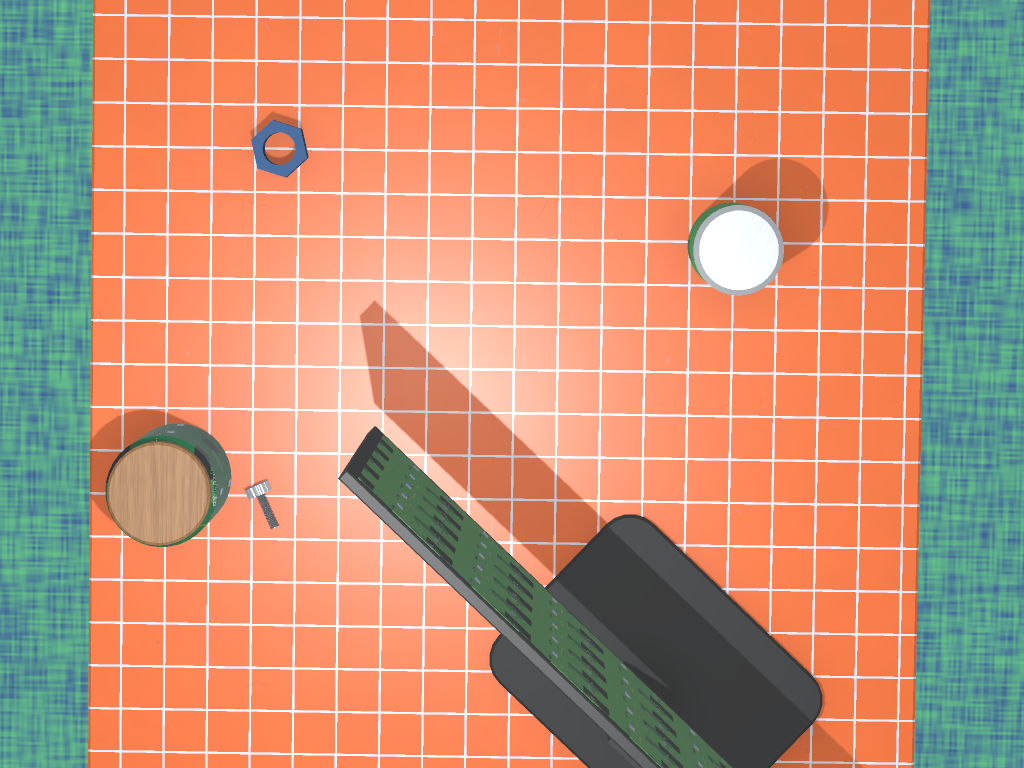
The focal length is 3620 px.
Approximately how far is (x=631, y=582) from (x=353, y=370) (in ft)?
0.88

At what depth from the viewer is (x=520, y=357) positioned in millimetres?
2765

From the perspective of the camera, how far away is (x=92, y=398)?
277.1 cm

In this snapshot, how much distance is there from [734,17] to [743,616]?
0.46m

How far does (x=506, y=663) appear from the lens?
2771 millimetres

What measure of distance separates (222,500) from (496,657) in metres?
0.24

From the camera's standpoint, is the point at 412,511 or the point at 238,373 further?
the point at 238,373

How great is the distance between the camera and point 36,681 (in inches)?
145.50

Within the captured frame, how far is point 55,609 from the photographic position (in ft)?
12.11

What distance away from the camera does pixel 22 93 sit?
11.998 feet

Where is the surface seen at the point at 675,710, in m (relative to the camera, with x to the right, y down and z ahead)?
(0.125, 0.249, 2.761)

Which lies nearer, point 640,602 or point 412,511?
point 412,511

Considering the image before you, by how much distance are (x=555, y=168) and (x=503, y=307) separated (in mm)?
113

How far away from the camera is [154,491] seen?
2631 mm

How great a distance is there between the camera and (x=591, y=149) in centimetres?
275.4

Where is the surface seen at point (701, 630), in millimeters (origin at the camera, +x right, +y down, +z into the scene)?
(145, 188, 2767)
